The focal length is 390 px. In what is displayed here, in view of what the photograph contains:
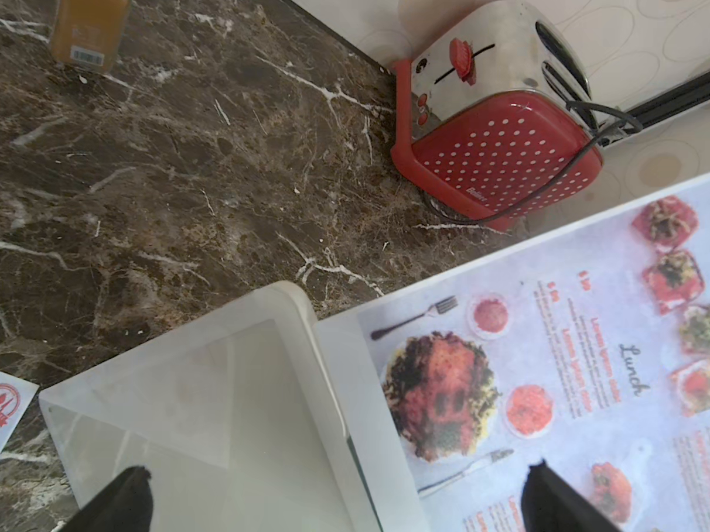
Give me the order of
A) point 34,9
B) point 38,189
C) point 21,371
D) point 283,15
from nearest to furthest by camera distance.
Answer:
1. point 21,371
2. point 38,189
3. point 34,9
4. point 283,15

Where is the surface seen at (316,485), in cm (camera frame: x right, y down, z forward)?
(-1.5, 7.5, 14.4)

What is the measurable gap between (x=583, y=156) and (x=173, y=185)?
0.476 m

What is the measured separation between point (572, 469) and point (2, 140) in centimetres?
37.6

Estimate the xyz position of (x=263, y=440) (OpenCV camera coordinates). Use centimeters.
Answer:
(-3.6, 6.4, 15.2)

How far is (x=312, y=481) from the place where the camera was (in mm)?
144

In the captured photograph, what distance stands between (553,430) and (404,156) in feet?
1.394

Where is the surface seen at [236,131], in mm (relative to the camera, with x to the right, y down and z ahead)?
(-121, -127, 393)

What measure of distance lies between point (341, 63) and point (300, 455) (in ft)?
1.659

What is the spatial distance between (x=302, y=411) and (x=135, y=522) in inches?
2.48

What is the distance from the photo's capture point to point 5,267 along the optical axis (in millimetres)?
246

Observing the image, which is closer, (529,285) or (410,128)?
(529,285)

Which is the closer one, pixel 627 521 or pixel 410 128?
pixel 627 521

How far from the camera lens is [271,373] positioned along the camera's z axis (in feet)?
0.470

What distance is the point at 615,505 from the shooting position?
15.3cm

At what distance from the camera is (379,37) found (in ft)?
1.956

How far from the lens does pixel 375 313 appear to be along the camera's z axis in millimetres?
134

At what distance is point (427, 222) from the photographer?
1.879 feet

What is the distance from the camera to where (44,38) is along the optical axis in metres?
0.295

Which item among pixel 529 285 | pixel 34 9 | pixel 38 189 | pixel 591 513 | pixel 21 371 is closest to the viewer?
pixel 591 513

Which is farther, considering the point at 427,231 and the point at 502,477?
the point at 427,231

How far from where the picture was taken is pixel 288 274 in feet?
1.284

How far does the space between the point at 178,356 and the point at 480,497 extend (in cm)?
12.8
